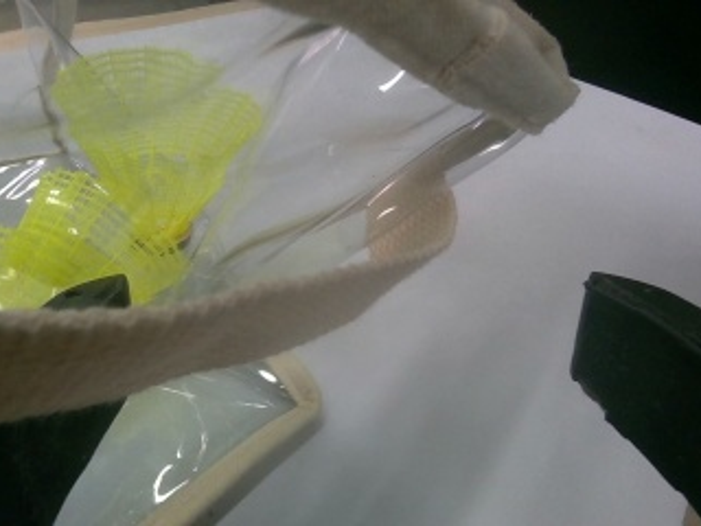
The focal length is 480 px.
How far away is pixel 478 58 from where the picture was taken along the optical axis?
0.242 feet

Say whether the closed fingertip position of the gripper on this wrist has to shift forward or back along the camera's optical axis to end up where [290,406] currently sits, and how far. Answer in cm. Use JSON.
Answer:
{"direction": "forward", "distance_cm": 6.3}

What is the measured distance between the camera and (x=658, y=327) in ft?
0.24

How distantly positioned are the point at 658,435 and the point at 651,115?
0.56m

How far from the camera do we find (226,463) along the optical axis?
0.15m

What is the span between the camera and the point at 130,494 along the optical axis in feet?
0.47

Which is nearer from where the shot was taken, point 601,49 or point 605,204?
point 605,204

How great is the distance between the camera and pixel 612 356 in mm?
81

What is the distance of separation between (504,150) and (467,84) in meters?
0.33

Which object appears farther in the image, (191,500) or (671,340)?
(191,500)

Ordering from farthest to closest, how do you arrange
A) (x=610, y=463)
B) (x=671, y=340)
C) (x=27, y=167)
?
(x=27, y=167)
(x=610, y=463)
(x=671, y=340)

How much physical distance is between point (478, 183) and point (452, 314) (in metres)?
0.14

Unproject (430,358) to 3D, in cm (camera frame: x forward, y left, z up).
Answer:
(22.0, -3.6, -4.3)

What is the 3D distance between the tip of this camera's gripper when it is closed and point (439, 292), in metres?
0.15

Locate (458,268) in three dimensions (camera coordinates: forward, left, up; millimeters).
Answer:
(272, -59, -3)

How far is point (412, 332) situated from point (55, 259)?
154 mm

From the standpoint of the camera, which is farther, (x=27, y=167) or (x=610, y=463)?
(x=27, y=167)

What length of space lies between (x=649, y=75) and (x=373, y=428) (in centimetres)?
62.9

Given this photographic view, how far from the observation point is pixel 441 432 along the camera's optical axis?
193 millimetres

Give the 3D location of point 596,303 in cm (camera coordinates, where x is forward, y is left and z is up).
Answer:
(8.4, -4.1, -0.7)

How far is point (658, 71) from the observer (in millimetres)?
609

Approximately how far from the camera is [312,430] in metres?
0.18

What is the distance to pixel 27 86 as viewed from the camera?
316 mm

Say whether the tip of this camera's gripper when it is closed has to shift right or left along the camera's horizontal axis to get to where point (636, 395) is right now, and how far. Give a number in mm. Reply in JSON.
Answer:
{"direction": "right", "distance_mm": 45}

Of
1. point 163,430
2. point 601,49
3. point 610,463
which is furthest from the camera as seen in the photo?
point 601,49

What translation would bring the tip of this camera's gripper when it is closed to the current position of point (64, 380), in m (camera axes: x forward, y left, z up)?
(-0.063, 0.031, -0.006)

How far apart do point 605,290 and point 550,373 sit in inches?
6.39
